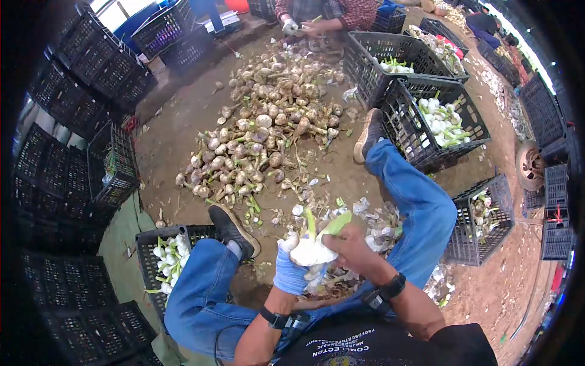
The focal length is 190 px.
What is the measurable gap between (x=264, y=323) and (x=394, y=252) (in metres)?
0.371

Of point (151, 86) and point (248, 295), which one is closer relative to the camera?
point (248, 295)

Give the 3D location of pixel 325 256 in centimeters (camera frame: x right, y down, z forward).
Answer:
(5.3, 12.6, 32.6)

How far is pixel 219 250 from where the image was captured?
54.0 cm

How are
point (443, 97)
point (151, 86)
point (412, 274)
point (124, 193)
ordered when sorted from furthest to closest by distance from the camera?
point (151, 86) > point (124, 193) > point (443, 97) > point (412, 274)

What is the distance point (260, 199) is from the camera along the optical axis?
2.433 feet

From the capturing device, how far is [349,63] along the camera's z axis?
75.4 cm

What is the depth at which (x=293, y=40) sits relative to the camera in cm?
91.6

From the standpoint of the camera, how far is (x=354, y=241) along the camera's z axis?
1.074ft

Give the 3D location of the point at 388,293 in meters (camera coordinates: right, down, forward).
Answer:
(0.181, 0.206, 0.294)

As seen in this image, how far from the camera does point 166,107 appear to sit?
0.885 meters

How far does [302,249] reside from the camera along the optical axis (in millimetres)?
332

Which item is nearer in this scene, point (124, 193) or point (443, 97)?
point (443, 97)

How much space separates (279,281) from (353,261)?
147mm

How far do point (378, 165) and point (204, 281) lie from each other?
67.3cm

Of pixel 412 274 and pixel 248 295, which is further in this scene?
pixel 248 295

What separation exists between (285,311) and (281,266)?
0.364ft

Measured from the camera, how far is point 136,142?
84.4 centimetres

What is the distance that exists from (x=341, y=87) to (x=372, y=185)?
0.517 metres

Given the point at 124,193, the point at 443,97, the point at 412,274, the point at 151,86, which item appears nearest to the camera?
the point at 412,274

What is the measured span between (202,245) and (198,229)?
0.081m

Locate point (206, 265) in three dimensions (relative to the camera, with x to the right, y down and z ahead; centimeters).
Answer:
(-25.7, 22.2, 46.2)

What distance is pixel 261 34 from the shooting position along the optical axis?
934 mm
